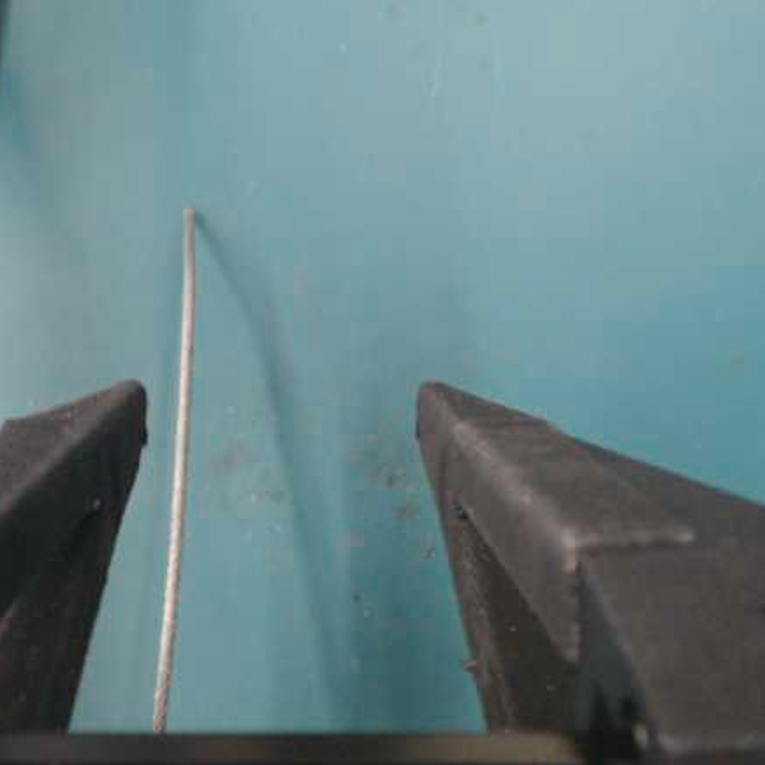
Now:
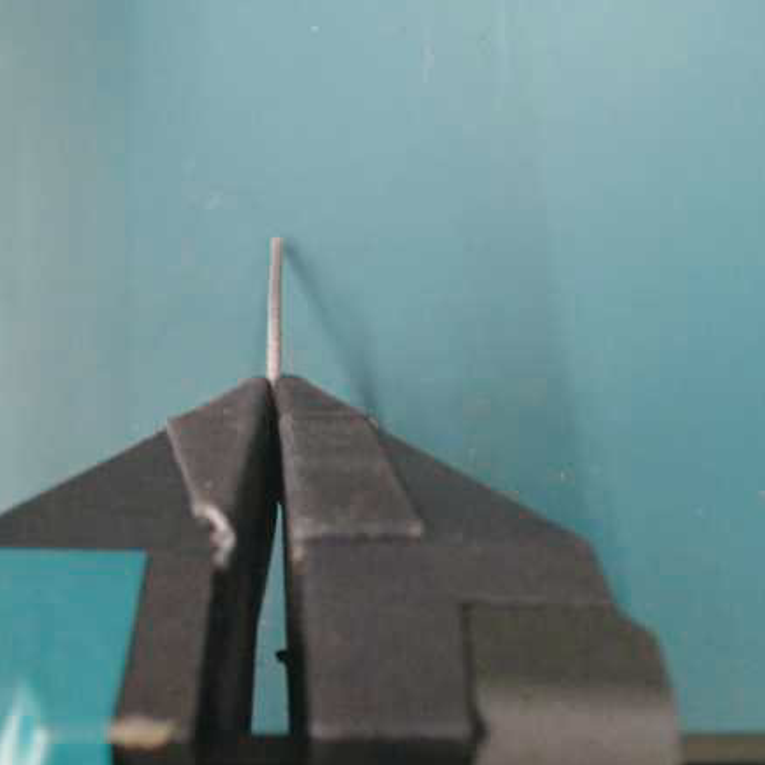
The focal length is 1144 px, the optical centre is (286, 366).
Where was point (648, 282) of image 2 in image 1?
[630, 283]
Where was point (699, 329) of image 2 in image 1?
[671, 325]
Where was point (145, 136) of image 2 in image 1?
[209, 136]
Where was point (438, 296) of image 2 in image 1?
[453, 284]
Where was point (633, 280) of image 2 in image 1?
[618, 281]
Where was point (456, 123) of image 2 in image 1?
[474, 142]
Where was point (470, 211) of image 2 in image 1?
[483, 216]
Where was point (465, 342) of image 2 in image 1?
[473, 324]
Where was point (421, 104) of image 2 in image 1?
[445, 124]
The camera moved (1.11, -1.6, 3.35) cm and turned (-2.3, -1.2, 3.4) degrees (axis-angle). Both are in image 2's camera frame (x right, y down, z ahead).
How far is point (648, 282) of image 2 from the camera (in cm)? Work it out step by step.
In image 1: (630, 283)
Lens distortion: small
Corrected for the turn = (630, 283) rotated by (2.3, 1.2, -3.4) degrees = (651, 215)
Parallax in y = 215 - 282 = -67 px
Pixels from centre = 215 - 366 = -151 px
Depth = (focal length · move down - pixels from centre · move ahead) / parallax = (1144 · (-1.6) - (-151) · 3.35) / (-67) = (-1830.4 - (-505.85)) / (-67) = -1324.55 / (-67) = 19.8 cm
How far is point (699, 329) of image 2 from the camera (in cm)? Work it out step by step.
In image 1: (671, 325)
Lens distortion: small
Corrected for the turn = (671, 325) rotated by (2.3, 1.2, -3.4) degrees = (694, 255)
Parallax in y = 255 - 329 = -74 px
Pixels from centre = 255 - 366 = -111 px
Depth = (focal length · move down - pixels from centre · move ahead) / parallax = (1144 · (-1.6) - (-111) · 3.35) / (-74) = (-1830.4 - (-371.85)) / (-74) = -1458.55 / (-74) = 19.7 cm
